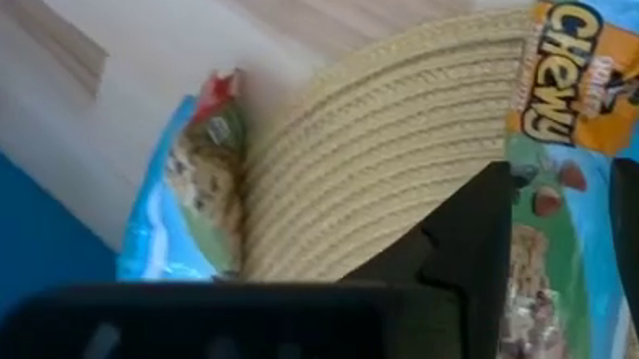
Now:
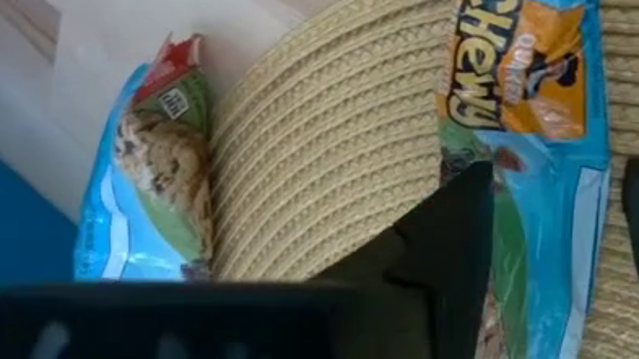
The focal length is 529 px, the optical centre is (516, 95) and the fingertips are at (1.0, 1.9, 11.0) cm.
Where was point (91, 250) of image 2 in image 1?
[134, 259]
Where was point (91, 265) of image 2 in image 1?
[132, 272]
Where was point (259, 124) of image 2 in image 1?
[290, 150]
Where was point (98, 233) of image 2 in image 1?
[141, 243]
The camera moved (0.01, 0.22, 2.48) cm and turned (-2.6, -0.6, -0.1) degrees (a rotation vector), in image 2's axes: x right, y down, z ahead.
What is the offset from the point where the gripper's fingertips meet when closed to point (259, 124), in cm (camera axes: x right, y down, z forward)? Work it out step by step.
Match in image 1: (290, 150)
Lens distortion: small
Corrected for the turn = (290, 150) rotated by (2.6, 0.6, 0.1) degrees = (297, 125)
Shift in x = 297 − 259 = 38 px
Pixels from centre = 297 − 516 = -219 px
Depth = (focal length × move right − pixels from centre × move ahead) ÷ shift = (529 × 0.01 − (-219) × 2.48) ÷ 38 = (5.29 − (-543.12)) ÷ 38 = 548.41 ÷ 38 = 14.4 cm
Right of the camera = (x − centre x) × depth ÷ focal length = (259 − 516) × 14.4 ÷ 529 = -7.0 cm
Down from the camera = (y − centre y) × depth ÷ focal length = (124 − 95) × 14.4 ÷ 529 = 0.8 cm
From the fingertips = (right, down, depth) − fingertips = (-7.0, 0.8, 14.4) − (1.0, 1.9, 11.0) = (-8.0, -1.1, 3.4) cm
Between the fingers? no
